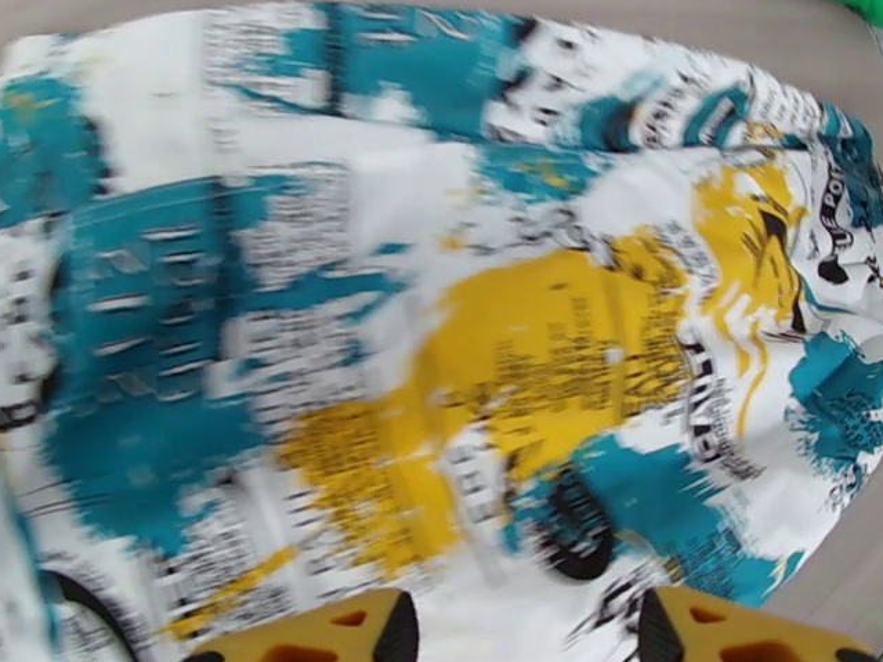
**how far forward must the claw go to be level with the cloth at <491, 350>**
Moving straight along its axis, the tool tip reaches the level of the cloth at <491, 350> after 10.7 centimetres.

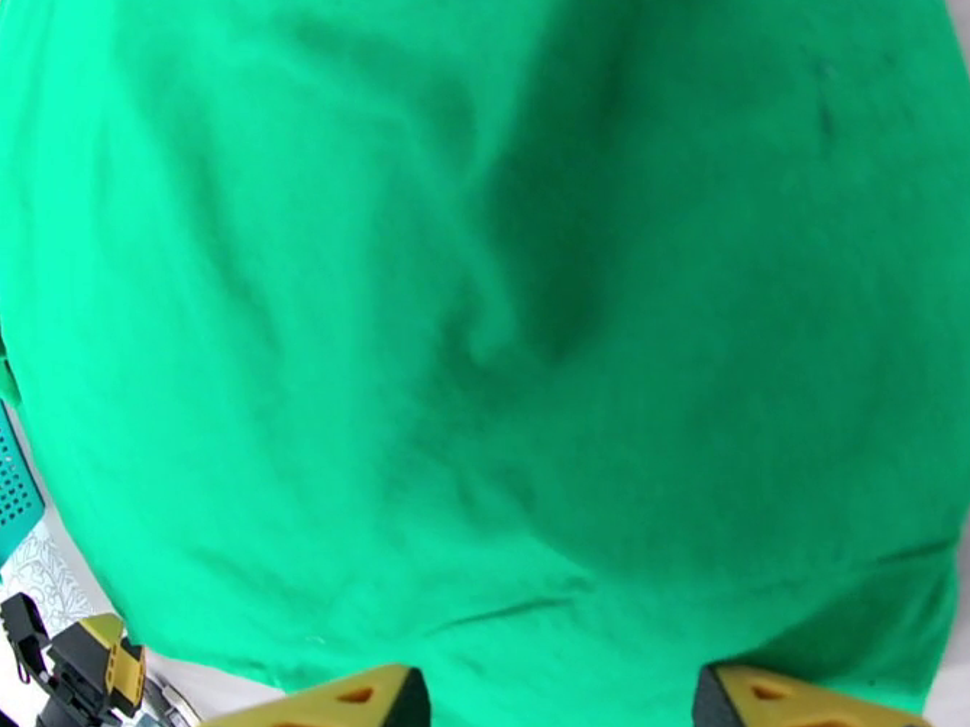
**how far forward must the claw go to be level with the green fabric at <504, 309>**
Moving straight along its axis, the tool tip reaches the level of the green fabric at <504, 309> after 2.5 centimetres.

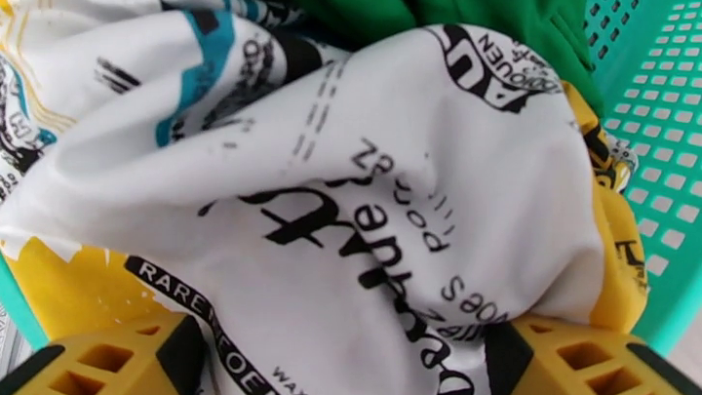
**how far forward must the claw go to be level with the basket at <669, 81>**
Moving straight along its axis, the tool tip reaches the level of the basket at <669, 81> after 7.9 centimetres.

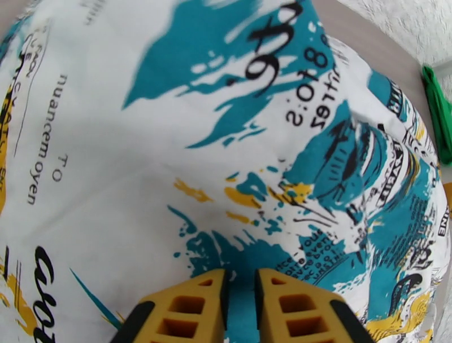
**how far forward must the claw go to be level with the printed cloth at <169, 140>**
Moving straight along its axis, the tool tip reaches the level of the printed cloth at <169, 140> after 2.4 centimetres.

